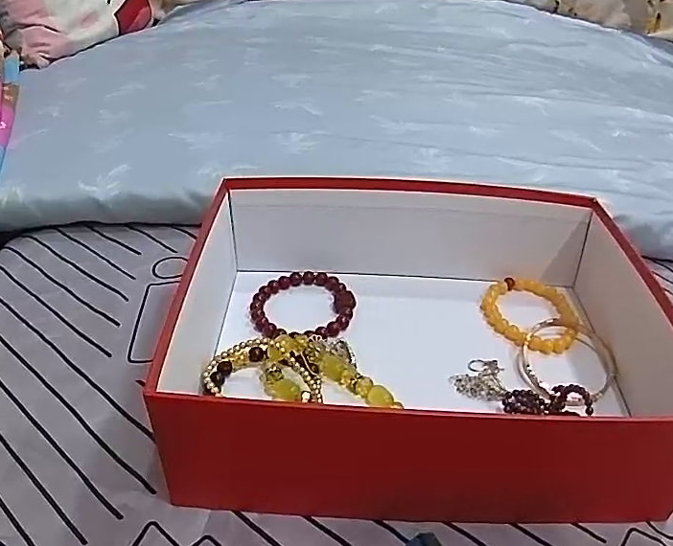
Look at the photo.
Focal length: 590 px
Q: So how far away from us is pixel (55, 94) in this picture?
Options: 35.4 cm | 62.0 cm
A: 62.0 cm
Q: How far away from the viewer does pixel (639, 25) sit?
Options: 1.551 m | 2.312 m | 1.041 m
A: 1.041 m
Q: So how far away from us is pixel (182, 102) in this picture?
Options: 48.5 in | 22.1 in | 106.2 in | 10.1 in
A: 22.1 in
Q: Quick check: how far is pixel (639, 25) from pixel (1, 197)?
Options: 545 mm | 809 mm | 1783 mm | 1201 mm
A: 1201 mm
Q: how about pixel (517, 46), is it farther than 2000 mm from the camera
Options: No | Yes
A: No
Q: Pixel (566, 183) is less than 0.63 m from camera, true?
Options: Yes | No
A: Yes
